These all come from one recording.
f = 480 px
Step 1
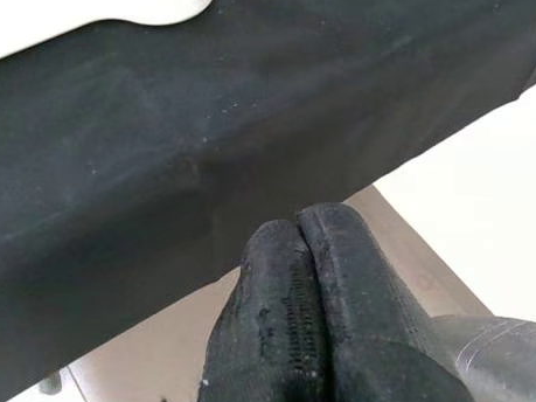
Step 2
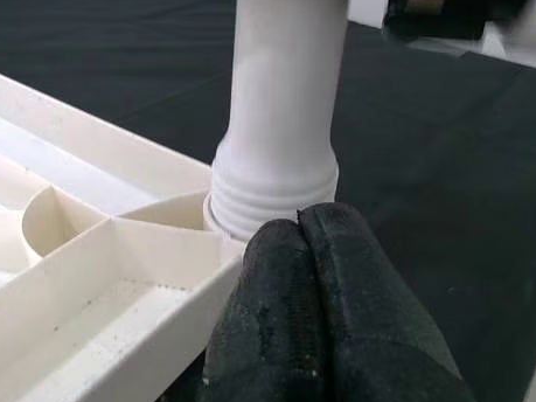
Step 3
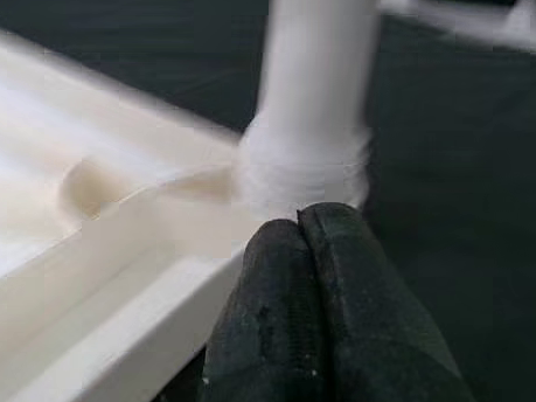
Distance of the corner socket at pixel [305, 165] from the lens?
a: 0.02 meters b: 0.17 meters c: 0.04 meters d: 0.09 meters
b
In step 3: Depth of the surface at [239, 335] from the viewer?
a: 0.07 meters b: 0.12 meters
a
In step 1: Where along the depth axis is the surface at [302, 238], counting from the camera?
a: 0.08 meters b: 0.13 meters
a
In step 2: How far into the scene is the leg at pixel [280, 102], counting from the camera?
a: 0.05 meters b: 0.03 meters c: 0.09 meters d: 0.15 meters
d
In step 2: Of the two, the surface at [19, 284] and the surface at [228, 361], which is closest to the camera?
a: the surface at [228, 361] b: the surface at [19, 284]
a
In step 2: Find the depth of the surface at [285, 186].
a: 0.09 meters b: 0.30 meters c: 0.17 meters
c
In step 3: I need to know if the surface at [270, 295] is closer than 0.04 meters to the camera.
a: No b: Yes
a
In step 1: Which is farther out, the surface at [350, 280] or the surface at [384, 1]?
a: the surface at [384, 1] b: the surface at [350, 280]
a
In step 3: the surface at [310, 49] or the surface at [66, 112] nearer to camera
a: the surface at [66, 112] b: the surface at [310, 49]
b
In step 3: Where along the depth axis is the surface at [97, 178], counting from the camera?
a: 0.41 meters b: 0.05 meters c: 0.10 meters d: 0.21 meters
d
